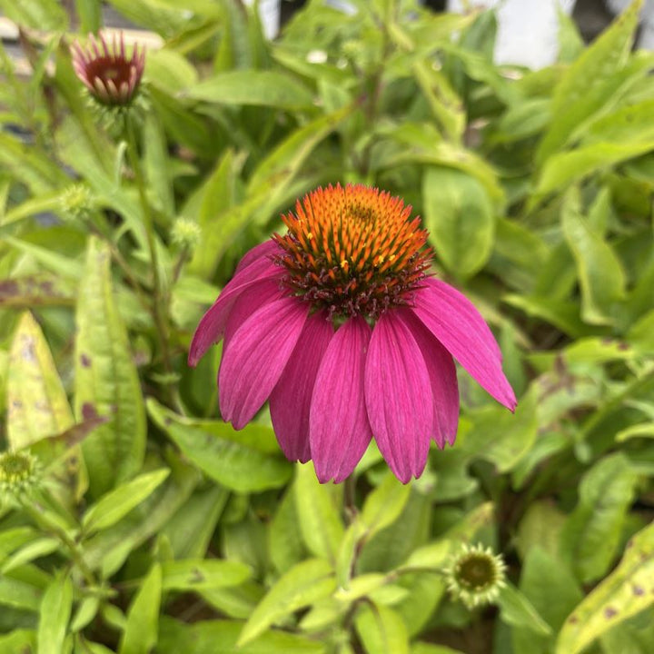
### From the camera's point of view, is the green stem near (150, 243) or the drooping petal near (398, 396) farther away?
green stem

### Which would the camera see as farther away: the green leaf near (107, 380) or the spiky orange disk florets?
green leaf

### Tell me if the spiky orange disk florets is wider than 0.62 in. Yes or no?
Yes.

